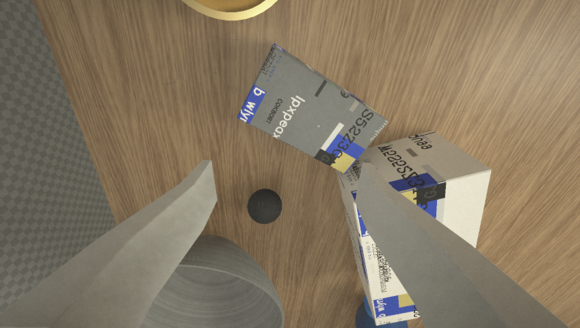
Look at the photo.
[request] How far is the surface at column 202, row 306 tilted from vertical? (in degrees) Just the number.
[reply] 38
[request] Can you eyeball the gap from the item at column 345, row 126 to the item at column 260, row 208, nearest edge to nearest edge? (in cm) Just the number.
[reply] 5.8
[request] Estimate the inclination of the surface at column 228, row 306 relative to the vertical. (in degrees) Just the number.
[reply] 38
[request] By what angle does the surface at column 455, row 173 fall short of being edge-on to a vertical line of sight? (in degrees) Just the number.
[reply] 0
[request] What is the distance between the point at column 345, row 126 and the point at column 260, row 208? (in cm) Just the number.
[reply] 9.9
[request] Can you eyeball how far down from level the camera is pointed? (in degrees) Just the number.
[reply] 59
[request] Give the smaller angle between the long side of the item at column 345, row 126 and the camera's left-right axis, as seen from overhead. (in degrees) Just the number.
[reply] 31
